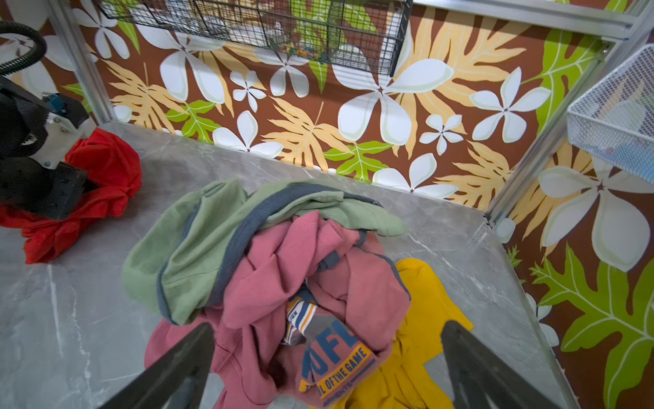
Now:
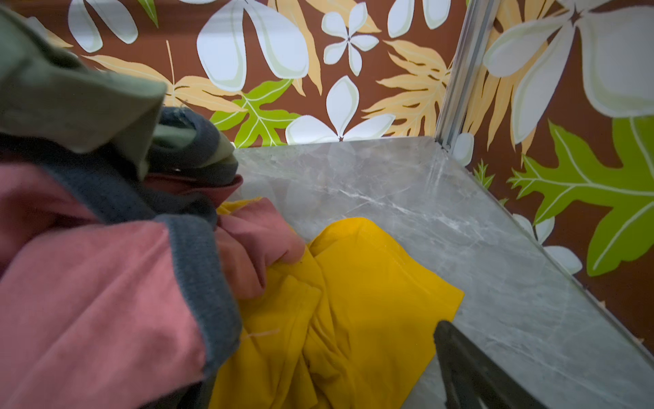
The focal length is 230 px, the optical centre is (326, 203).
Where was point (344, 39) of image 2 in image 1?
[439, 131]
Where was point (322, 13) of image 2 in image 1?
[429, 113]
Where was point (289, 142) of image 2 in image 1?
[373, 181]
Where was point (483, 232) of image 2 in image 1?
[497, 297]
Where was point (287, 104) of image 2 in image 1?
[383, 158]
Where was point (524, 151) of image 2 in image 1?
[546, 254]
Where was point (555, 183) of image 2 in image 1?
[558, 284]
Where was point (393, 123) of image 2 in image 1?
[456, 192]
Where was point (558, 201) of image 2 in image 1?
[557, 296]
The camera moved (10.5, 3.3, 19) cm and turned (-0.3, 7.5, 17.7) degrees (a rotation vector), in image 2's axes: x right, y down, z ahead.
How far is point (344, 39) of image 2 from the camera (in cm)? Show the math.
Match in image 1: (439, 131)
Lens distortion: small, but non-square pixels can throw off triangulation
Depth by eye ≈ 39.0 cm
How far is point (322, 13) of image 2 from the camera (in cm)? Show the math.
Match in image 1: (429, 113)
Lens distortion: small, but non-square pixels can throw off triangulation
Depth by eye ≈ 36.8 cm
